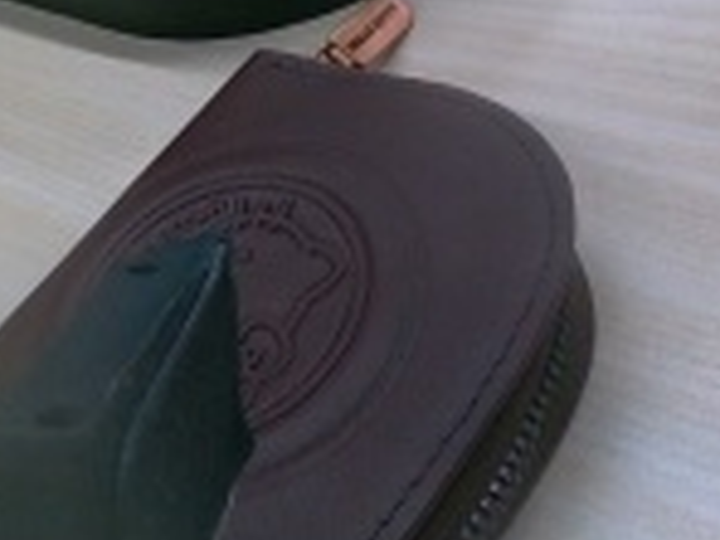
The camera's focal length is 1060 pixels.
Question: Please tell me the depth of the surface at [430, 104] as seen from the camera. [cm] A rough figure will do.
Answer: It's 17 centimeters away.

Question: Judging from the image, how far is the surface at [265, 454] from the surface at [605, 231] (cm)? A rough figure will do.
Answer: Looks like 7 centimeters.

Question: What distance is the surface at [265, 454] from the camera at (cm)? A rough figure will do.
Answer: The depth is 15 centimeters.

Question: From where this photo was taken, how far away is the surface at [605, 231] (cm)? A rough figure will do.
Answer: Looks like 18 centimeters.

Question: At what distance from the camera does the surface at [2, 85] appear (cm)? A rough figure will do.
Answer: Its depth is about 26 centimeters.

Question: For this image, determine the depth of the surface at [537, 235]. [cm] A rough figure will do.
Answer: About 15 centimeters from the camera.

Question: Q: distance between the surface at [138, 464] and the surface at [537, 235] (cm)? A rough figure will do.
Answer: The distance is about 9 centimeters.

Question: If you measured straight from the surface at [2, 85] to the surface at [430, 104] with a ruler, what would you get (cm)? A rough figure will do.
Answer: About 13 centimeters apart.

